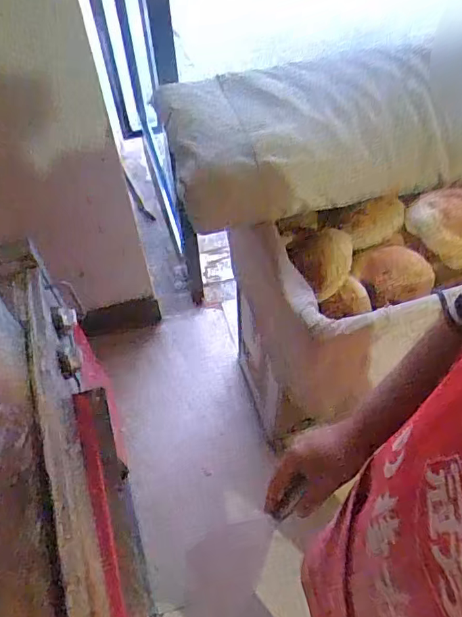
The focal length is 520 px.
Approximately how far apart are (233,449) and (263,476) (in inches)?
4.34

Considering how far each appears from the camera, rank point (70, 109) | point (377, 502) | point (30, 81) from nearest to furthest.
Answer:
point (377, 502), point (30, 81), point (70, 109)

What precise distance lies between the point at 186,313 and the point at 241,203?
0.88 m

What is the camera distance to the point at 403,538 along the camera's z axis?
1.131 ft

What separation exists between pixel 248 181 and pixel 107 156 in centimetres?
59.8

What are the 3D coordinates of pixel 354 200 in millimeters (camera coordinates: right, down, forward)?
(215, -186, 916)

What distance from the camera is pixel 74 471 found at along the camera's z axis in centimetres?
73.0

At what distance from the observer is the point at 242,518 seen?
1328mm

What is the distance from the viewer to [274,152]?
31.04 inches

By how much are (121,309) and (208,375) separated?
32.2 cm

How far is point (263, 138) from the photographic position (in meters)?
0.79

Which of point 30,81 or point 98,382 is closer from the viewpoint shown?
point 30,81

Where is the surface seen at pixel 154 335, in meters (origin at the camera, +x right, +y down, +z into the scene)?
(-0.237, 0.085, 1.593)

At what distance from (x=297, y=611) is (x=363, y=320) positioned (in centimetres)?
69.5

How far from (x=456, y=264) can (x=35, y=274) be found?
2.281 ft

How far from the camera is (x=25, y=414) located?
0.68 metres

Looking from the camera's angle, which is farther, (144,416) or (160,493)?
(144,416)

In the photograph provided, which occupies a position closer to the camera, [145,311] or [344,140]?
[344,140]

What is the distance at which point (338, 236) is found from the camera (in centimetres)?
88.9

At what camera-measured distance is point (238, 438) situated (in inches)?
54.74

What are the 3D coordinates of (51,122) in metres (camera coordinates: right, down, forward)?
(-0.368, -0.380, 1.092)

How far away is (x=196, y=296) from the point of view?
5.703 feet

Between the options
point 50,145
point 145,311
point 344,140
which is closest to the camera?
point 344,140
